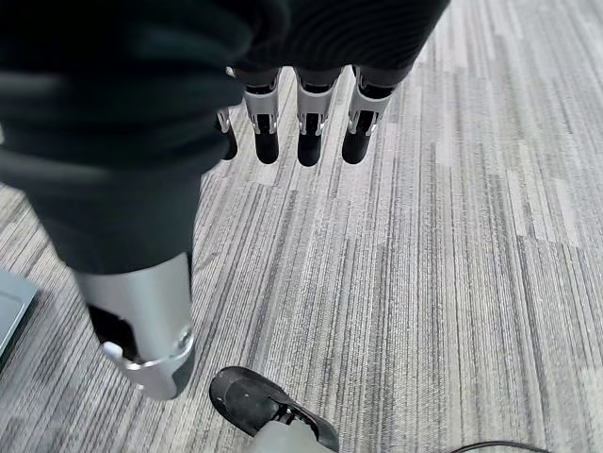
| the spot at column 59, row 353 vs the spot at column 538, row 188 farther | The spot at column 538, row 188 |
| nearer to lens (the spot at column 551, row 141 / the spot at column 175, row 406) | The spot at column 175, row 406 |
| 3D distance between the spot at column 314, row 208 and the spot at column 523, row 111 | 58.6 cm |
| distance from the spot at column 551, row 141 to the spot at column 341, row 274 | 59.5 cm |
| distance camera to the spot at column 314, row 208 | 59.3 cm |
